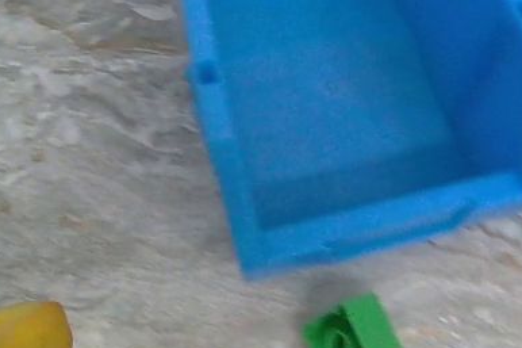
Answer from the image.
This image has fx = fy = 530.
**how far is the hand from the blue bin at 467,12 at the finger tips**
That's about 21.5 cm.

**In this wrist-cam shot, is the green lego on the left or the right side of the fingers?**
Right, judging by the image.

**Along the gripper's pointing direction, would the green lego lie beyond a 20 cm advance?**
No

**Compute the up-down displacement of the green lego from the gripper's pointing axis in the tool frame.**
Shift 12.6 cm down to line up.

